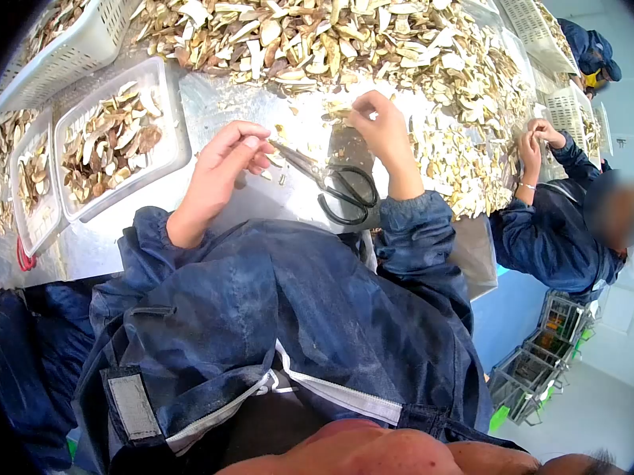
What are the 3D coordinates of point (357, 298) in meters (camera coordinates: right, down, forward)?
(0.038, 0.059, 0.227)

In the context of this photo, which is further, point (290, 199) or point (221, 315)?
point (290, 199)

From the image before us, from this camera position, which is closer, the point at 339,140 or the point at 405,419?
the point at 405,419

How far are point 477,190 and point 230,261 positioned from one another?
1.808 ft

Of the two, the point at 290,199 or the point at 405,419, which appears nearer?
the point at 405,419

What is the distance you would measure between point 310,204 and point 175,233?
0.22m

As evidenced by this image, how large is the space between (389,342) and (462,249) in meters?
0.73

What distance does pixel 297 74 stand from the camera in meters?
0.32

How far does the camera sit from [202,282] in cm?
19.7

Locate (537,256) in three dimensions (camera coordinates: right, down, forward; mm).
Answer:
(578, 49, 446)

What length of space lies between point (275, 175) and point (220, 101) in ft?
0.52

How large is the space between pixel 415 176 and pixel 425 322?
20.5 cm

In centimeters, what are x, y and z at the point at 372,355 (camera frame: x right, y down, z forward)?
(4.3, 9.5, 17.5)

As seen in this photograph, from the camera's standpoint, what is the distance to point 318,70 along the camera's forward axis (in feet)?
1.06

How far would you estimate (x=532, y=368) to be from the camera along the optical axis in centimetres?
179.5

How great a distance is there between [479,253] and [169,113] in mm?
947

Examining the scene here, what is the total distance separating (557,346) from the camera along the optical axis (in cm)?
177.6

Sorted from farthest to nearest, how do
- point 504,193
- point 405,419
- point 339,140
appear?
1. point 504,193
2. point 339,140
3. point 405,419

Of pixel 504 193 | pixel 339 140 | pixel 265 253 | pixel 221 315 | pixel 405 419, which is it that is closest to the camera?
pixel 405 419

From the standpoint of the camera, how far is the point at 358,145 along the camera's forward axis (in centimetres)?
39.9

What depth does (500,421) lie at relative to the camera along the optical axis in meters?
1.48

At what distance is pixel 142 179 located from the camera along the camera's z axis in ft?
0.98

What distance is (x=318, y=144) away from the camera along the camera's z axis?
1.252ft
